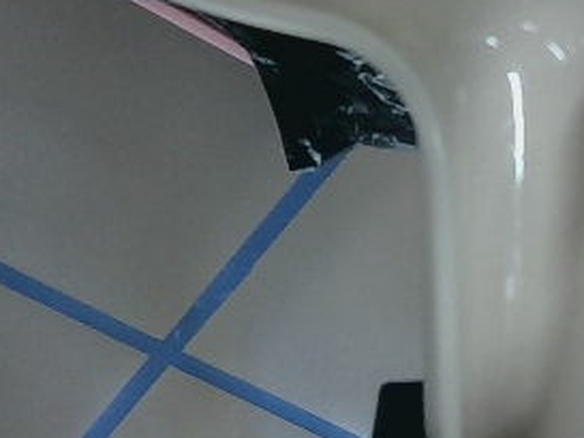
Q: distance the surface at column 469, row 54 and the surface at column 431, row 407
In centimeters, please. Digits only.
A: 5.2
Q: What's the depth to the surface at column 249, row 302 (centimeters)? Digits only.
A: 44.5
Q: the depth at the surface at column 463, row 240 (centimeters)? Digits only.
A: 14.2
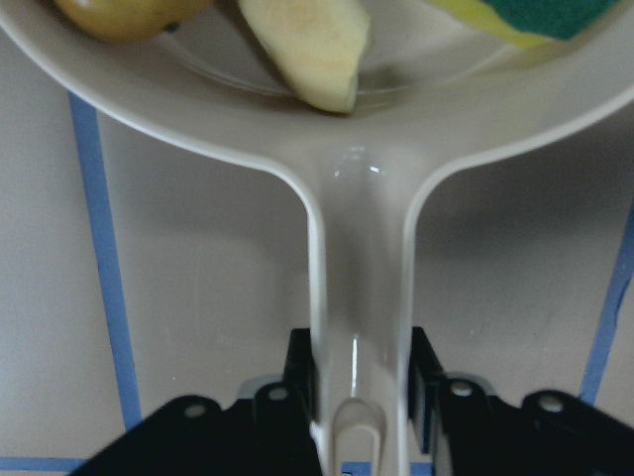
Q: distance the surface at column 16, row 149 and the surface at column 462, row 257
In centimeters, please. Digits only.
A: 19.7
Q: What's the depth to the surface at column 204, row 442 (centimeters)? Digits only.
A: 9.9
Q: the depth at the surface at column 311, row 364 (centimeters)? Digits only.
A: 13.4
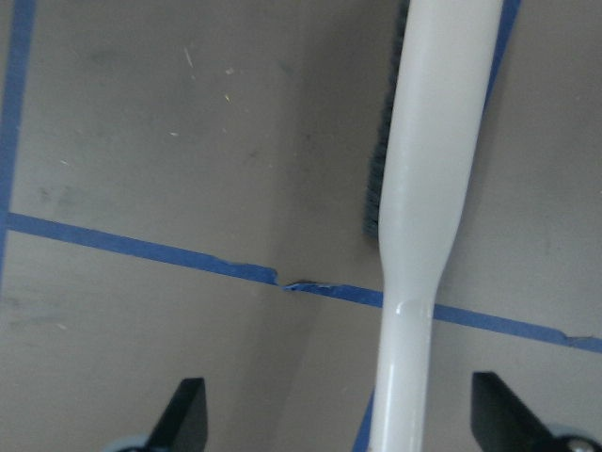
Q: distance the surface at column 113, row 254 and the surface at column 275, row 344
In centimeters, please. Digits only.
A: 10.8
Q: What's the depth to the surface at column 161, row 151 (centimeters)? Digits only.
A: 23.2
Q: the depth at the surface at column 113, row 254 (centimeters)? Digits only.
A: 24.5
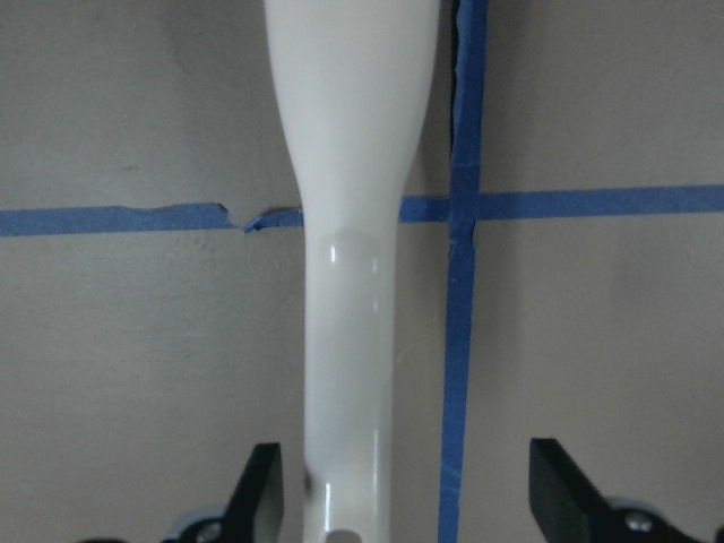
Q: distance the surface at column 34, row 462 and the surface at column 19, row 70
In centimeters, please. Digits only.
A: 17.9
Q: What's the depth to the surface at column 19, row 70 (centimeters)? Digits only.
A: 16.7
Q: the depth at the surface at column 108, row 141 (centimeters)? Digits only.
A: 17.7
